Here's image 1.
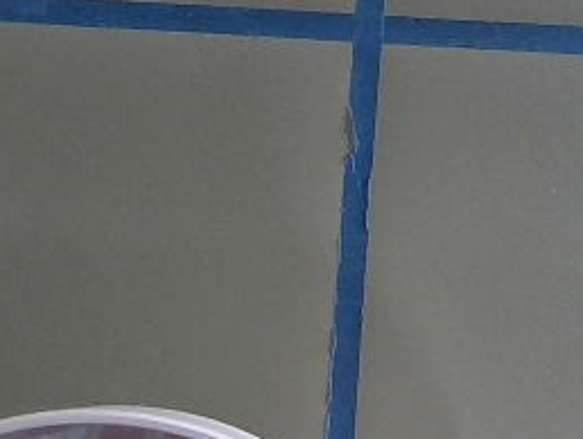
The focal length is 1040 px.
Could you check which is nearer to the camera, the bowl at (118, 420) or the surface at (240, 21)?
That's the bowl at (118, 420).

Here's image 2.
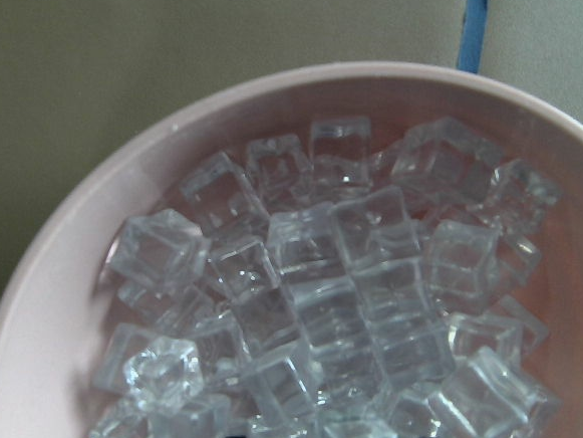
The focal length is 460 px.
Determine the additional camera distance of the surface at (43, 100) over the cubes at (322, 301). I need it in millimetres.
About 38 millimetres.

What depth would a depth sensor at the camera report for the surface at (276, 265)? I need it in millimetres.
It's roughly 160 millimetres from the lens.

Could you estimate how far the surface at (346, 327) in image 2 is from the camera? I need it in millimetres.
Estimated at 159 millimetres.

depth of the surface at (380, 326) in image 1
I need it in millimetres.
It's about 375 millimetres away.

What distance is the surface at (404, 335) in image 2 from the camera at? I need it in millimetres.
I'd estimate 159 millimetres.

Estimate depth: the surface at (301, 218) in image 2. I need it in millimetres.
Somewhere near 160 millimetres.

